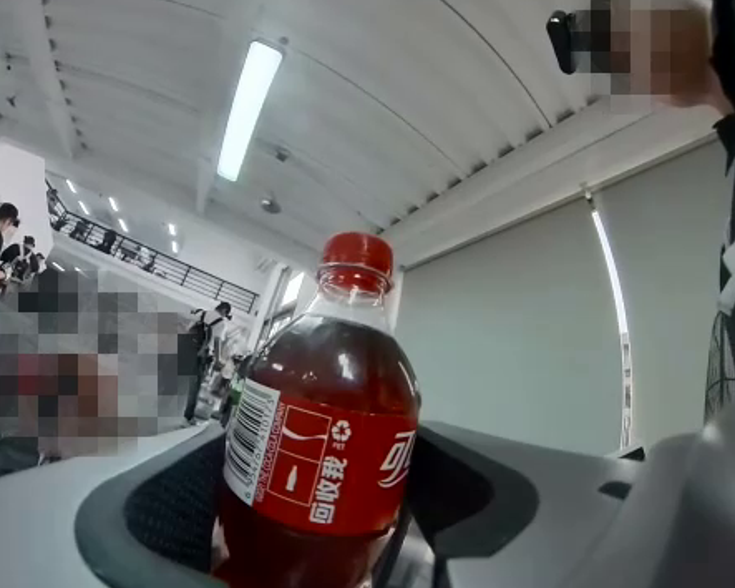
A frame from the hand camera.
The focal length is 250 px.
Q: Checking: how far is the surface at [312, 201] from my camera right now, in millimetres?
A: 2316 mm.
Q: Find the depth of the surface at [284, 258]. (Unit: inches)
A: 114.5 in.
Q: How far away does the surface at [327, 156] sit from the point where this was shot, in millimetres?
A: 1829 mm.
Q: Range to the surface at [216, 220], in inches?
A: 96.0 in.
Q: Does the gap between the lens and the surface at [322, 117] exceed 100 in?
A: Nope.
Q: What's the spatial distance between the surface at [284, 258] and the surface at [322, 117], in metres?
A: 1.761 m.
